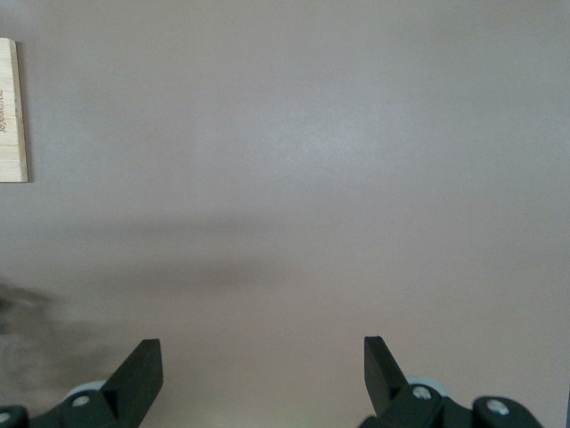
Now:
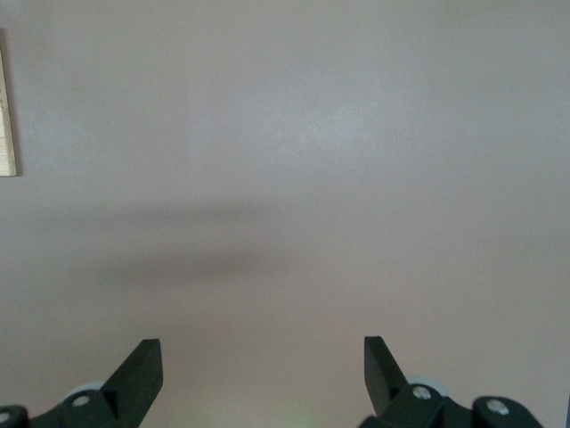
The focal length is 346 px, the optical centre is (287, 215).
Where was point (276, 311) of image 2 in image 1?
[277, 318]
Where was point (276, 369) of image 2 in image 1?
[277, 375]
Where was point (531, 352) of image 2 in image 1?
[528, 361]
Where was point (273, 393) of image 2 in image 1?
[274, 400]
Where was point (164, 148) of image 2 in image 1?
[171, 157]
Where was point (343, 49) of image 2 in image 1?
[345, 64]
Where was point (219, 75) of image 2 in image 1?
[226, 88]
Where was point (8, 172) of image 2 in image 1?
[19, 178]
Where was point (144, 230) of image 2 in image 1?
[150, 236]
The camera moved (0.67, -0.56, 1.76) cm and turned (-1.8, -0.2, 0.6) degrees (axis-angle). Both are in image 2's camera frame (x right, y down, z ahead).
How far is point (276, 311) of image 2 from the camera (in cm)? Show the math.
Match in image 1: (277, 318)
Lens distortion: small
Without the rotation = (277, 318) rotated by (1.8, 0.2, -0.6) degrees = (279, 306)
Shift in y = 306 − 311 = -5 px, too small to triangulate
Estimated depth ≈ 65.6 cm
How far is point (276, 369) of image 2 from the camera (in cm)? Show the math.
Match in image 1: (277, 375)
Lens distortion: small
Without the rotation = (277, 375) rotated by (1.8, 0.2, -0.6) degrees = (280, 362)
Shift in y = 362 − 369 = -7 px, too small to triangulate
Estimated depth ≈ 67.6 cm
